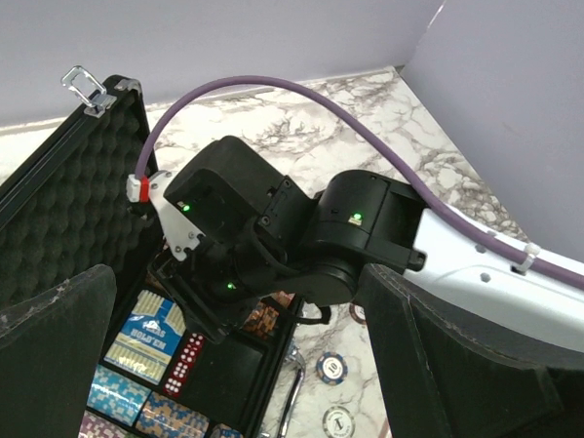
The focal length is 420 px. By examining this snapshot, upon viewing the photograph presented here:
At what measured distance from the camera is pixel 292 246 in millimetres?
288

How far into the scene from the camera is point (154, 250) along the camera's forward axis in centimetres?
50.8

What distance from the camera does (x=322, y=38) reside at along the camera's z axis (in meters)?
0.752

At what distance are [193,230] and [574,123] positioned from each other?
0.655 m

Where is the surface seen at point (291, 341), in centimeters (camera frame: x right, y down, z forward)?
(-0.2, 15.6, 53.6)

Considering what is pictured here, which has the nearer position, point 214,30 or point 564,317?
point 564,317

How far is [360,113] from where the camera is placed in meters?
0.816

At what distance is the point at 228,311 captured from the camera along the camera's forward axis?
38.3cm

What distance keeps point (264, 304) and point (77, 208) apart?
0.803 ft

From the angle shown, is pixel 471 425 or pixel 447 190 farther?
pixel 447 190

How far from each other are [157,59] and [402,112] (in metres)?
0.484

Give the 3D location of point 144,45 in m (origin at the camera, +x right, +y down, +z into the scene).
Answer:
(-0.208, -0.245, 0.579)

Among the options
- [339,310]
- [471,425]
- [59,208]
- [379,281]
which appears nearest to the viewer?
[471,425]

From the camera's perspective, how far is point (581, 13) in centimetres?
65.8

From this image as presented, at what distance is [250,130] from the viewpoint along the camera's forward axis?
0.711 meters

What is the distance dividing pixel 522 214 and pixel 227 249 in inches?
26.68

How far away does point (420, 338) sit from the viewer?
0.101 m

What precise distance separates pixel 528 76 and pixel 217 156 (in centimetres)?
68.2

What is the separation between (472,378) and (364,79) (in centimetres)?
86.4

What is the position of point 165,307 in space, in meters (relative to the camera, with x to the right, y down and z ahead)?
(-0.150, 0.105, 0.487)

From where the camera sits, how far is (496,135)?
0.823m

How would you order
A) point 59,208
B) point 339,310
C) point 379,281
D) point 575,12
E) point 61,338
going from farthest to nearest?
point 575,12, point 339,310, point 59,208, point 379,281, point 61,338

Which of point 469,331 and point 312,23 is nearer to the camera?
point 469,331
